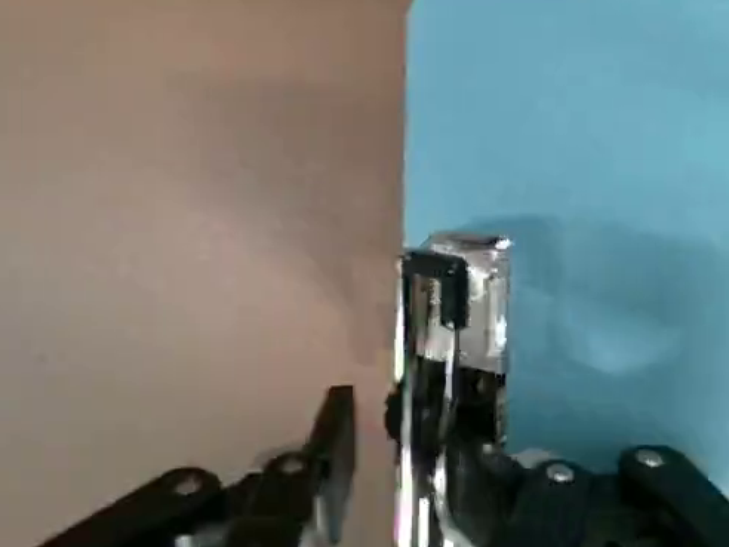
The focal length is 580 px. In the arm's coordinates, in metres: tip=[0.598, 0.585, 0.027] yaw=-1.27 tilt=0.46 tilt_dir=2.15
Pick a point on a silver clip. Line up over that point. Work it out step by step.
Silver clip: pixel (454, 298)
Going straight down, the gripper lands at: (416, 386)
Gap right in the image ≈ 0.026 m
Gap up in the image ≈ 0.044 m
Image right, in the arm's axes = (cos(yaw), sin(yaw)) = (cos(-1.27), sin(-1.27)) = (0.296, -0.955)
Image up, in the arm's axes = (-sin(yaw), cos(yaw)) = (0.955, 0.296)
Move = gap right · image right + gap up · image up = 0.026 · (0.296, -0.955) + 0.044 · (0.955, 0.296) = (0.050, -0.012) m
New position = tip + move = (0.598, 0.585) + (0.050, -0.012) = (0.648, 0.573) m
Length of the move = √(0.050² + (-0.012)²) = 0.051 m
Lined up to begin with (within 0.02 m)? 0.051 ≥ 0.02, so no
